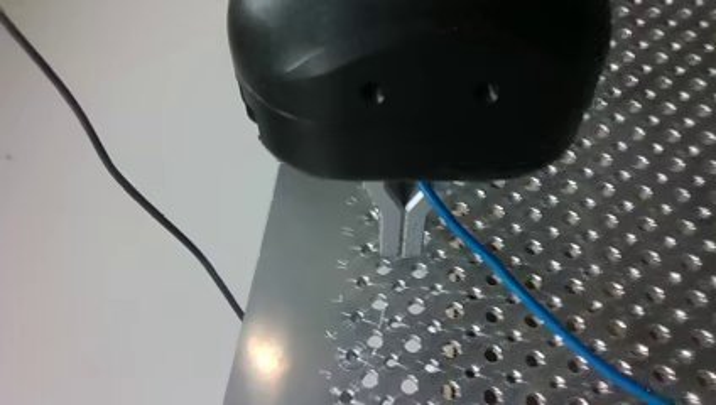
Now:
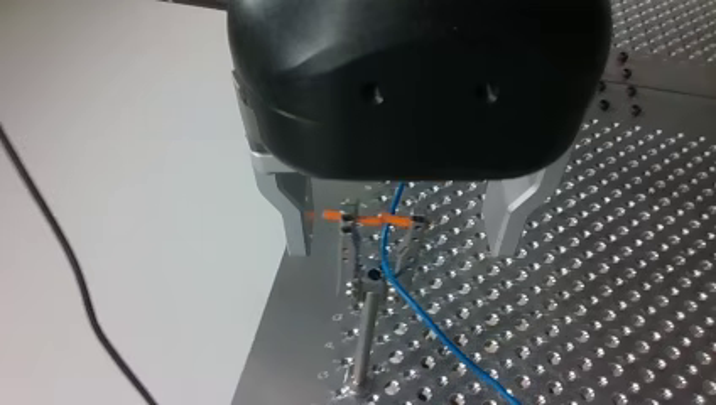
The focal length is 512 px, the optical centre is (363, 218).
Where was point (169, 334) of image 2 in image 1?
[192, 179]
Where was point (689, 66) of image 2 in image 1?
out of view
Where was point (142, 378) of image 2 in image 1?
[172, 222]
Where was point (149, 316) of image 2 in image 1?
[170, 164]
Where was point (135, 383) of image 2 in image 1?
[166, 226]
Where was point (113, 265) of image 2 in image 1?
[128, 119]
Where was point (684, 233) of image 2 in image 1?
out of view
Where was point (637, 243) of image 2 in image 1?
[704, 28]
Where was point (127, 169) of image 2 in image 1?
[126, 22]
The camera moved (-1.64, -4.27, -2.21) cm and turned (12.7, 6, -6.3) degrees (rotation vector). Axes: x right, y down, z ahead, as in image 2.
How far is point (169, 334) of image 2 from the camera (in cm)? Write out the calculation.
In image 1: (192, 179)
Lens distortion: small
Corrected for the turn = (192, 179) rotated by (-12.7, -6, 6.3) degrees = (128, 271)
Disparity in y = 271 − 334 = -63 px
Pixels from centre = 271 − 218 = 53 px
Depth = (focal length × move down − pixels from centre × move ahead) / disparity = (512 × (-4.27) − 53 × (-2.21)) / (-63) = (-2186.24 − (-117.13)) / (-63) = -2069.11 / (-63) = 32.8 cm
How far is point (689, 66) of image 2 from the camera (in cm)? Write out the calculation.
In image 1: out of view, so can't triangulate
Depth by eye ≈ 55.5 cm
